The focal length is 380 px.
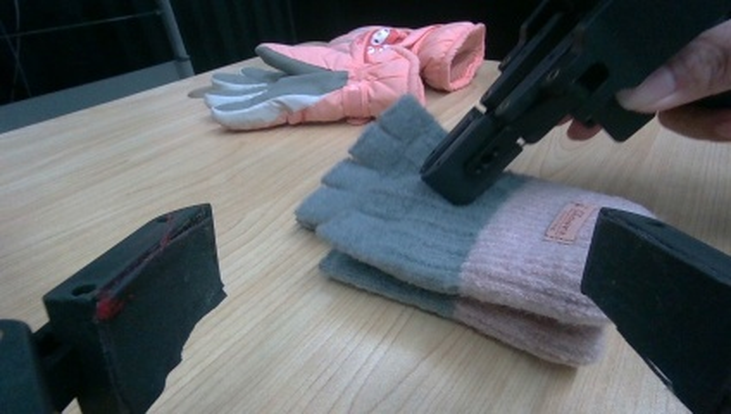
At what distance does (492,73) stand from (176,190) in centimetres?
35.2

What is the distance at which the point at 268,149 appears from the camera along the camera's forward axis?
305 millimetres

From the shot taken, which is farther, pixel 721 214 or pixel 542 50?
pixel 721 214

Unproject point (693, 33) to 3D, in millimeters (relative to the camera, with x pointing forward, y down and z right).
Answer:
(119, -56, 105)

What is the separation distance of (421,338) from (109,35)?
1.672m

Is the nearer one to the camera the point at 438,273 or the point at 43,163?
the point at 438,273

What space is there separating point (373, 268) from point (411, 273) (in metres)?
0.025

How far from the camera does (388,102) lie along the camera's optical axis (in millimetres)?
307

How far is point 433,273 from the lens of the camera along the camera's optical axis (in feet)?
0.481

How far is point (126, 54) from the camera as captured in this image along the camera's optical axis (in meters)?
1.402

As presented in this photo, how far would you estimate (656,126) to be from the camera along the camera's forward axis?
0.288m

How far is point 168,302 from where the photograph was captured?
0.074m

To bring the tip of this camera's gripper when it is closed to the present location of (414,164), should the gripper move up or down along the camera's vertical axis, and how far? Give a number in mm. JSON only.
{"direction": "up", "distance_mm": 29}

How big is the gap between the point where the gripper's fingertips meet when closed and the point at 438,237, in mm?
52

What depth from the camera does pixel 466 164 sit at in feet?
0.537

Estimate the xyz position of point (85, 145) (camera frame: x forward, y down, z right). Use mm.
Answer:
(341, -57, -258)

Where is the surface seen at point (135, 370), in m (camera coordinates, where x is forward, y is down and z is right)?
(0.065, 0.028, -0.040)

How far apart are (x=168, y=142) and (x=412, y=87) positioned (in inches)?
8.65

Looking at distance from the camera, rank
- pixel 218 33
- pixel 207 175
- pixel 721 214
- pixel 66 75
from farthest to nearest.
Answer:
1. pixel 218 33
2. pixel 66 75
3. pixel 207 175
4. pixel 721 214

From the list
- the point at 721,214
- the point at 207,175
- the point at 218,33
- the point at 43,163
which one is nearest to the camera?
the point at 721,214

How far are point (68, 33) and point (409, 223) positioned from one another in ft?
5.318

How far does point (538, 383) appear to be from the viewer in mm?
132

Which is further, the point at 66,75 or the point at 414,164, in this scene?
the point at 66,75

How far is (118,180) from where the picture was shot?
11.03 inches

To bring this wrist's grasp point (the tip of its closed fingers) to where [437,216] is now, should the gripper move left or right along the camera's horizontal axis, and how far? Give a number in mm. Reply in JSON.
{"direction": "right", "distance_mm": 23}

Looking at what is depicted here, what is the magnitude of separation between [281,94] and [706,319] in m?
0.315

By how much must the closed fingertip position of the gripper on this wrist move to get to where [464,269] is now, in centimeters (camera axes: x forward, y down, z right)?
(3.0, 1.6, 2.8)
